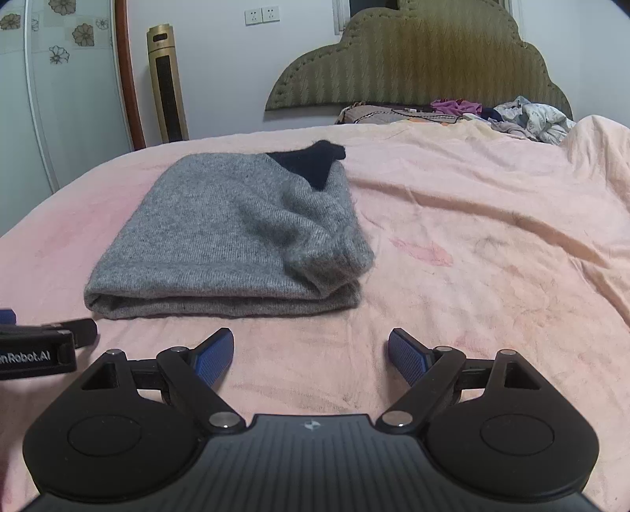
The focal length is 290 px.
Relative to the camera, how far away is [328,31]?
1109mm

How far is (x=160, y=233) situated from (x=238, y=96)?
1349 mm

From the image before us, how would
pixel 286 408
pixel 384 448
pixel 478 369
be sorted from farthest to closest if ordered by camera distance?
pixel 286 408 → pixel 478 369 → pixel 384 448

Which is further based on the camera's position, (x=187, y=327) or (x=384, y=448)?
(x=187, y=327)

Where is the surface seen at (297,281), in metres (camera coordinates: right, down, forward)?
(-0.009, 0.010, 0.171)

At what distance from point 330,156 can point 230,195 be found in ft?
0.334

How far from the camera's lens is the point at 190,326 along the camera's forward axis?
0.172 meters

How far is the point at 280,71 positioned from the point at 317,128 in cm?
86.2

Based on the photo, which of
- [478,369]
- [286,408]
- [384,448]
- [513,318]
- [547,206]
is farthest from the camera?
[547,206]

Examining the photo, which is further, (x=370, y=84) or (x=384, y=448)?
(x=370, y=84)

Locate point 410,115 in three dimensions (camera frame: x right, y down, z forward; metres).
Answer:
(0.397, -0.597, 1.030)

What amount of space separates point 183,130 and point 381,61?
100.8 centimetres

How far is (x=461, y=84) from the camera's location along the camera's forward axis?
120.9 centimetres

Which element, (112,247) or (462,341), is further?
(112,247)

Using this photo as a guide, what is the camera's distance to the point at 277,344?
0.160 m

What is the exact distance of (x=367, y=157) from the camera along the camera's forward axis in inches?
16.34

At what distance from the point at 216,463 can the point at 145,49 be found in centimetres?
174.7

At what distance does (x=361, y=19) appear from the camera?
1035 millimetres

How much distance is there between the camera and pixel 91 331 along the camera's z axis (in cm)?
14.7

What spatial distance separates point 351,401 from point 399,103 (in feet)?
4.982

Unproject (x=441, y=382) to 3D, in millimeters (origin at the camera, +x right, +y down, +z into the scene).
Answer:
(36, 33, 71)

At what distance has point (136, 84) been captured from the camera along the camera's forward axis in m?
1.145

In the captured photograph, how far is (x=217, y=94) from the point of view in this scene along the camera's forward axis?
1.245 meters
